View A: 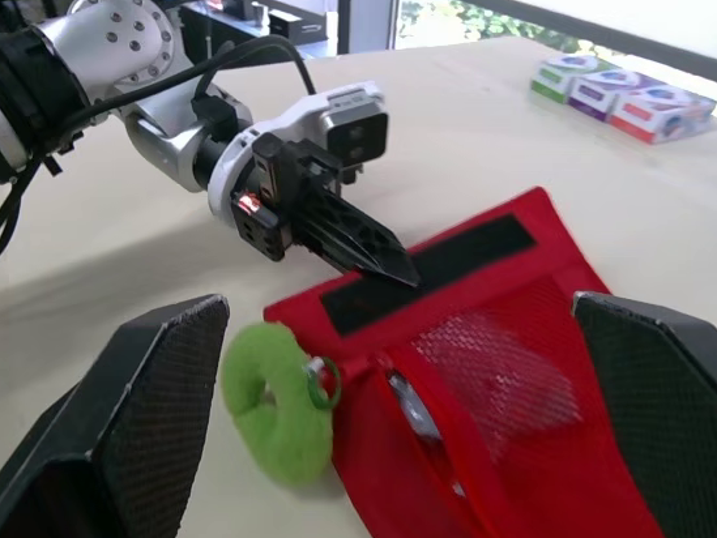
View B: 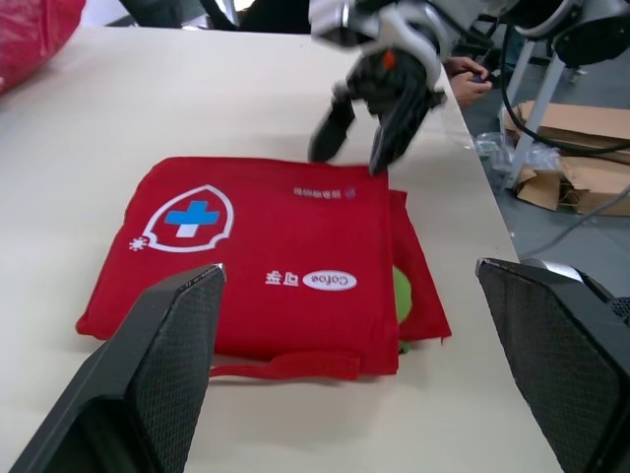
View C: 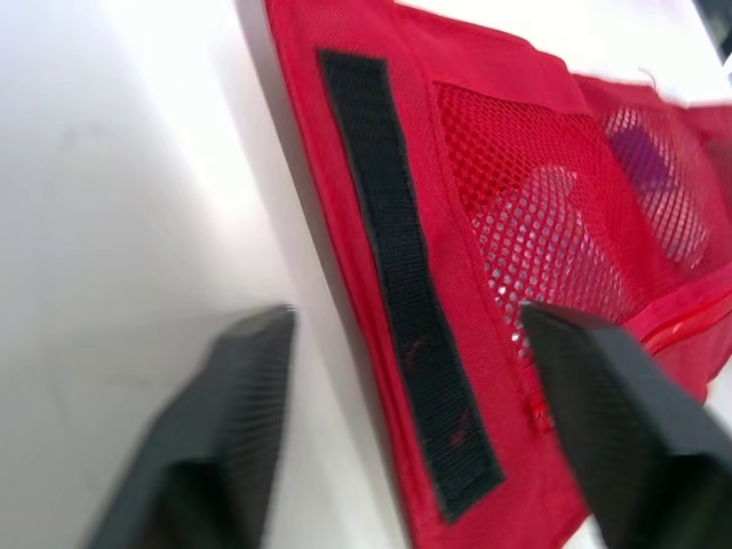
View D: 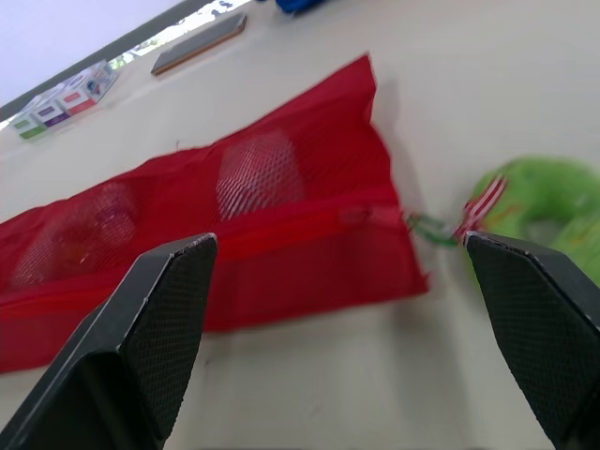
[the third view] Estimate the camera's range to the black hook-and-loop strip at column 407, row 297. 0.112 m
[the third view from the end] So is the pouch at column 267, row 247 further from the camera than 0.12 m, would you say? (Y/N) Y
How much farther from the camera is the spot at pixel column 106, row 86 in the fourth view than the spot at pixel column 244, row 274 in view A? 0.279 m
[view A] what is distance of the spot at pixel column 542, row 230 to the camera 0.282 m
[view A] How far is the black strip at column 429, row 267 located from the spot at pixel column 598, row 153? 0.329 m
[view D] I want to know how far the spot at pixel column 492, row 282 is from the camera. 0.089 m
